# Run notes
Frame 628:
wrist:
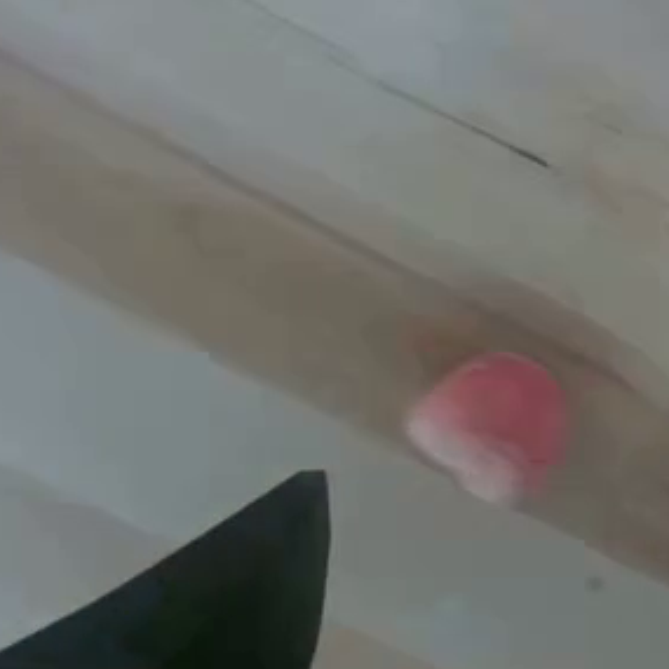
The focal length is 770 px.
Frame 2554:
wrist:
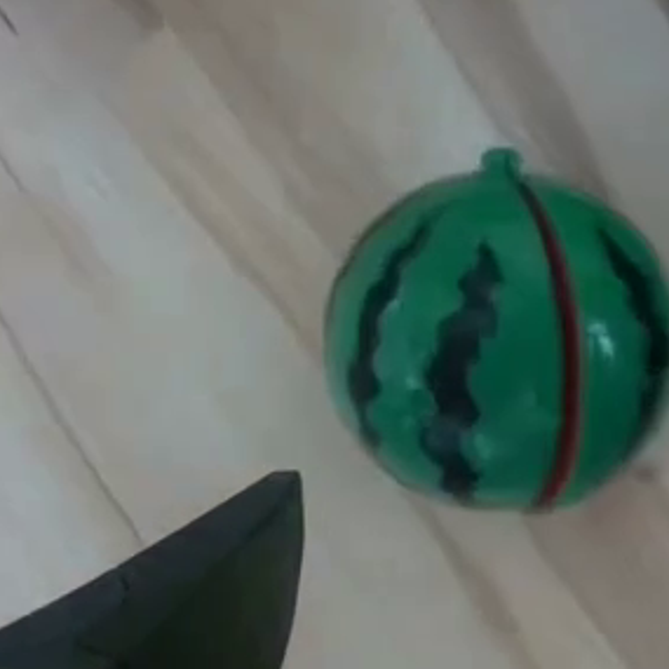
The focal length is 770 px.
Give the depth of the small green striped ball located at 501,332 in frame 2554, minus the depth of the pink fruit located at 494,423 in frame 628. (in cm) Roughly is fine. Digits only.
-3

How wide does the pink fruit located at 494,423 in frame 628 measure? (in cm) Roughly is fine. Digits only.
3

